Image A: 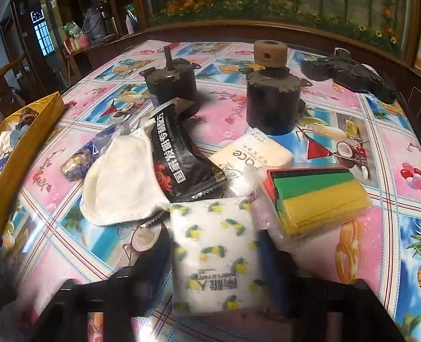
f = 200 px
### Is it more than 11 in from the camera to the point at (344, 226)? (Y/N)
N

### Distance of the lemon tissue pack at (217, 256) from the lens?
Its depth is about 4.1 in.

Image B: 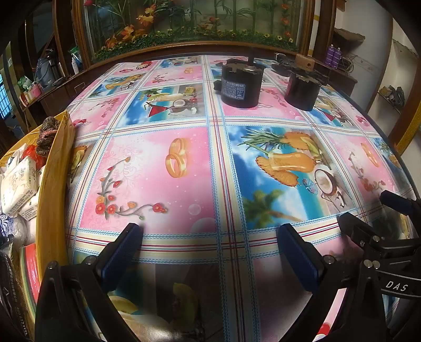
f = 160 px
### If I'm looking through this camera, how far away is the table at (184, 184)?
It's 5.5 in away.

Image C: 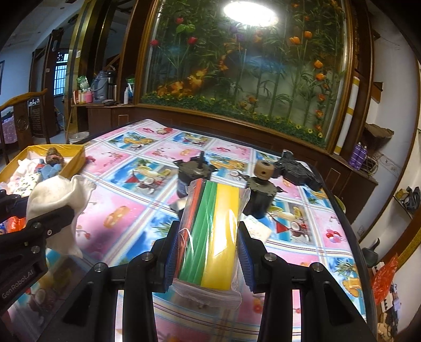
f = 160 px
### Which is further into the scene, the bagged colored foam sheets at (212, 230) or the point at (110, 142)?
That's the point at (110, 142).

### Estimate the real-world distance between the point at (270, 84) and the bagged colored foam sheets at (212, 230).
Roughly 53.9 in in a straight line.

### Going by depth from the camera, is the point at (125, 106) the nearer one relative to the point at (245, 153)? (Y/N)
N

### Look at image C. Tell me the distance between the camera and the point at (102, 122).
Depth: 53.3 in.

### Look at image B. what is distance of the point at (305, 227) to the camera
Around 4.5 in.

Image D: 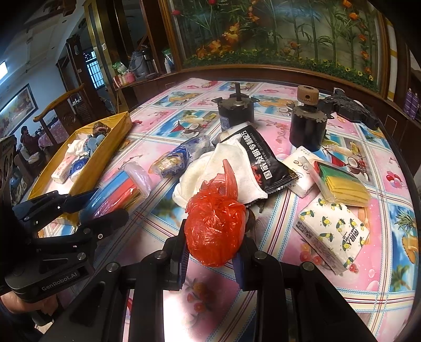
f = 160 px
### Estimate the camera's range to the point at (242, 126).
It's 7.7 in away.

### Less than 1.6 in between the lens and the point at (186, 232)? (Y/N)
N

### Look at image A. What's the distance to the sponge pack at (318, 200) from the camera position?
4.7 in, roughly.

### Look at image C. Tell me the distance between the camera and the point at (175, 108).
Looks like 50.9 in.

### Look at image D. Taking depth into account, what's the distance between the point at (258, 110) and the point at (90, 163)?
I get 14.2 in.

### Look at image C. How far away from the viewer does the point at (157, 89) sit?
53.4 in, roughly.

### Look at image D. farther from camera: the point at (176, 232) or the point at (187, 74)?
It would be the point at (187, 74).

